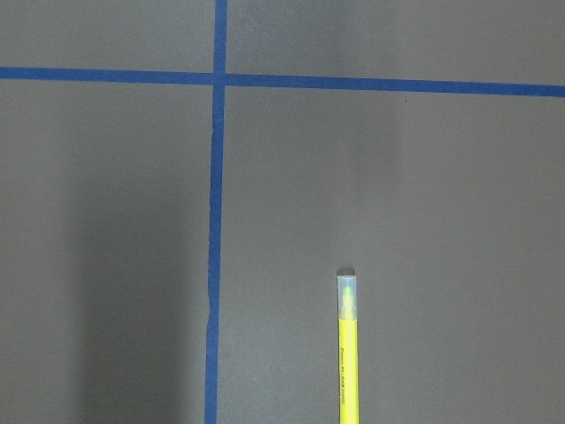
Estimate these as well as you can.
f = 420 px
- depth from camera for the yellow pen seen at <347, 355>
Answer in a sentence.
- The yellow pen seen at <347, 355> sits about 35.1cm away.
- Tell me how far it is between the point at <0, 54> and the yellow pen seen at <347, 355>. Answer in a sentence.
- It comes to 38.5cm.
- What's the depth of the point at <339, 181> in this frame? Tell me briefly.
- Depth: 35.6cm.
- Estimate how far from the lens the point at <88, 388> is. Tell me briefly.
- Depth: 34.7cm.
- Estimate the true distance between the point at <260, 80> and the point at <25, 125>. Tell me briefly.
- Straight line: 20.0cm.
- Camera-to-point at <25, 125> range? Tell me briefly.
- Roughly 34.4cm from the viewpoint.
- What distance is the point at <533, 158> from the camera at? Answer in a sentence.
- The depth is 36.3cm.
